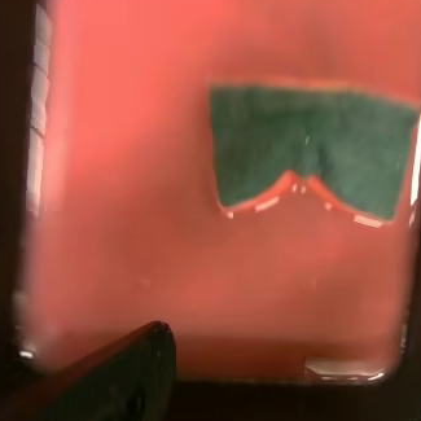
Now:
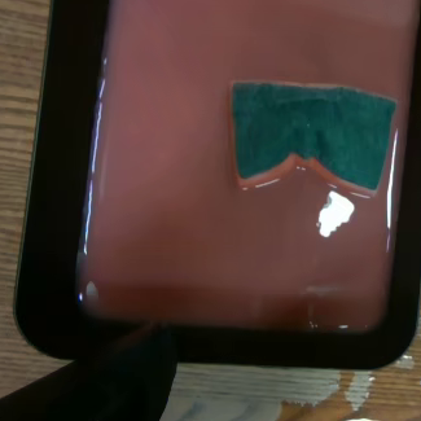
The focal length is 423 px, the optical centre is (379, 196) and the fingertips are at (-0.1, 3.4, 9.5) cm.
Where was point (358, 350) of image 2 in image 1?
[364, 410]
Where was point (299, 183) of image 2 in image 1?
[296, 208]
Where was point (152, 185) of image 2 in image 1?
[108, 213]
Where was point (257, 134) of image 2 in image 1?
[242, 150]
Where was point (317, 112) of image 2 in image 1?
[318, 124]
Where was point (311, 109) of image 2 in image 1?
[311, 120]
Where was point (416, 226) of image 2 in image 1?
out of view
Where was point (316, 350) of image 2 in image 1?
[314, 411]
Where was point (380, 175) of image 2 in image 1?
[397, 199]
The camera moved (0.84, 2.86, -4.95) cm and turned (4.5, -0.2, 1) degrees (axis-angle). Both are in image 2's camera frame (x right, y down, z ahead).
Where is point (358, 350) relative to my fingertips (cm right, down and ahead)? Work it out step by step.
In image 1: (364, 410)
Lens distortion: small
With the camera's turn undone = (364, 410) rotated by (-4.5, 0.2, -1) degrees = (369, 454)
Disparity in y = 454 - 350 = 104 px
Pixels from centre = 454 - 196 = 258 px
Depth = (focal length * move down - pixels from centre * move ahead) / disparity = (423 * 2.86 - 258 * (-4.95)) / 104 = (1209.78 - (-1277.1)) / 104 = 2486.88 / 104 = 23.9 cm
Right of the camera = (x - centre x) * depth / focal length = (358 - 379) * 23.9 / 423 = -1.2 cm
Down from the camera = (y - centre y) * depth / focal length = (350 - 196) * 23.9 / 423 = 8.7 cm
Offset = (right, down, depth) - fingertips = (-1.2, 8.7, 23.9) - (-0.1, 3.4, 9.5) = (-1.1, 5.3, 14.4) cm
Would closing now pinch that exact spot? no
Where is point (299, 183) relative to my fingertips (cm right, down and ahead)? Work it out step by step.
In image 1: (296, 208)
Lens distortion: small
With the camera's turn undone = (296, 208) rotated by (-4.5, 0.2, -1) degrees = (298, 243)
Disparity in y = 243 - 183 = 60 px
Pixels from centre = 243 - 196 = 47 px
Depth = (focal length * move down - pixels from centre * move ahead) / disparity = (423 * 2.86 - 47 * (-4.95)) / 60 = (1209.78 - (-232.65)) / 60 = 1442.43 / 60 = 24.0 cm
Right of the camera = (x - centre x) * depth / focal length = (299 - 379) * 24.0 / 423 = -4.5 cm
Down from the camera = (y - centre y) * depth / focal length = (183 - 196) * 24.0 / 423 = -0.7 cm
Offset = (right, down, depth) - fingertips = (-4.5, -0.7, 24.0) - (-0.1, 3.4, 9.5) = (-4.4, -4.1, 14.5) cm
Would closing now pinch that exact spot? no
